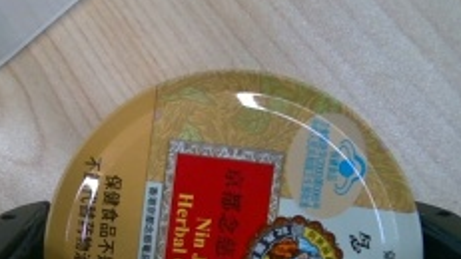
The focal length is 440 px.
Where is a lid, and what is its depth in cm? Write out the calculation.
Location: (236, 240)
Edge pixels: (46, 251), (420, 251)
Span in the image = 420 - 46 = 374 px
Real span: about 6.1 cm
Distance from the camera = focal length * real span / span in the image = 440 * 6.1 / 374 = 7.2 cm
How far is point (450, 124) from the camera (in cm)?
9.9
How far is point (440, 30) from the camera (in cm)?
9.8
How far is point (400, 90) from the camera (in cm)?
9.9
